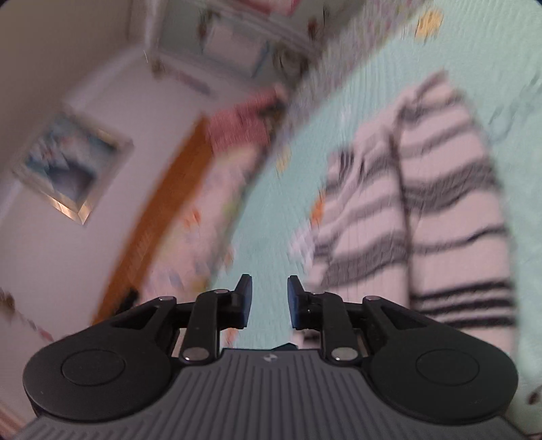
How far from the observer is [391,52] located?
1.165 feet

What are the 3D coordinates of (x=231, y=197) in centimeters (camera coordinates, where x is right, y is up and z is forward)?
(-17.3, 9.9, 105.9)

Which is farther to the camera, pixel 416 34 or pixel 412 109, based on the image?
pixel 416 34

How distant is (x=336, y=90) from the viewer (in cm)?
57.6

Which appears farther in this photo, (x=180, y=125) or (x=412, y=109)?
(x=180, y=125)

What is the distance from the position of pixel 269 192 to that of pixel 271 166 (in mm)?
217

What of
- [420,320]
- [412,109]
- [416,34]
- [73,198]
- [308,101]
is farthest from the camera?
[73,198]

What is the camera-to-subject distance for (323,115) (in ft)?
1.947

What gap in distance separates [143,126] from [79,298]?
1.365 metres

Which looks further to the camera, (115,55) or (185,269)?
(115,55)

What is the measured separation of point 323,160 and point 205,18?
2205 millimetres

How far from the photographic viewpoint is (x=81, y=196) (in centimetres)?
138.2

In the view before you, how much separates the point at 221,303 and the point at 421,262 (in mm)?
113

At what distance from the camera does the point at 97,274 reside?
1.315 m

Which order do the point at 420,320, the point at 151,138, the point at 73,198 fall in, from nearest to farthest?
the point at 420,320
the point at 73,198
the point at 151,138

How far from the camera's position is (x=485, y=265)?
0.304 ft

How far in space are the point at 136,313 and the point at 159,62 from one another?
253.1cm

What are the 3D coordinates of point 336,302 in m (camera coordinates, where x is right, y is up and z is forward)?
(0.023, -0.030, 0.087)

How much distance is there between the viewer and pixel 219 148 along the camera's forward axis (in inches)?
50.55

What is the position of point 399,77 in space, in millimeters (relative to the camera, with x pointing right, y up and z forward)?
(189, 213, 297)

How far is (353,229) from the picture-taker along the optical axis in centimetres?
18.0

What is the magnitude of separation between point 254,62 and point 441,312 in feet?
8.083

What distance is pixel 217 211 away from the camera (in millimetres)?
1017
